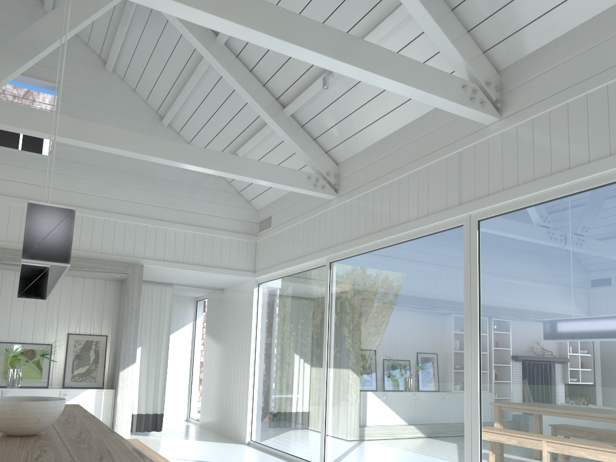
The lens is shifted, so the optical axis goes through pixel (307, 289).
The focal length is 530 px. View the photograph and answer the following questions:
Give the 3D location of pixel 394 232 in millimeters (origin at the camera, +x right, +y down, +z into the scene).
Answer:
(821, -540, 5046)

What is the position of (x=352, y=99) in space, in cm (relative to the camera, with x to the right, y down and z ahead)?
(43, -186, 520)

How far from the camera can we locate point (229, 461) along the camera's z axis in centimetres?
635

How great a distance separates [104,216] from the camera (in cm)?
698

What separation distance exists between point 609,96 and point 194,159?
358 cm

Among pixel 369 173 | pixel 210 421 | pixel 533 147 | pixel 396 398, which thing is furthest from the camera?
pixel 210 421

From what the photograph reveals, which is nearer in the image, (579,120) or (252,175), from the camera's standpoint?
(579,120)

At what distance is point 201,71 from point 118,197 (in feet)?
6.88

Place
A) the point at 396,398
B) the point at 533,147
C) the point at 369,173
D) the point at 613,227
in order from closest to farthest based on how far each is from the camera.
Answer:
the point at 613,227, the point at 533,147, the point at 396,398, the point at 369,173

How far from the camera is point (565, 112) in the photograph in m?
3.55

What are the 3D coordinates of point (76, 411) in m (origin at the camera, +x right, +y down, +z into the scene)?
(-1.78, 0.94, 4.07)

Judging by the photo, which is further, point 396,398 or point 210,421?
point 210,421

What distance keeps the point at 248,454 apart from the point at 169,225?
328 centimetres

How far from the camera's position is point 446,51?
155 inches

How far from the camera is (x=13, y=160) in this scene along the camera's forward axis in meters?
6.53

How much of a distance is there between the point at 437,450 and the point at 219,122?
15.7ft

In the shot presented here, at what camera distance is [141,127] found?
7.35 meters

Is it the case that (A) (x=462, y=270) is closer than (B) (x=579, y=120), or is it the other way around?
(B) (x=579, y=120)

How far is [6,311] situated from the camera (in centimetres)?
663

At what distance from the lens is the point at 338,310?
5.86m

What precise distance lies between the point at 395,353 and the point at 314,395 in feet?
5.34

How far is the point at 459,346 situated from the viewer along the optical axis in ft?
13.8

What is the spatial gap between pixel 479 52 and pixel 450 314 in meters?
2.03
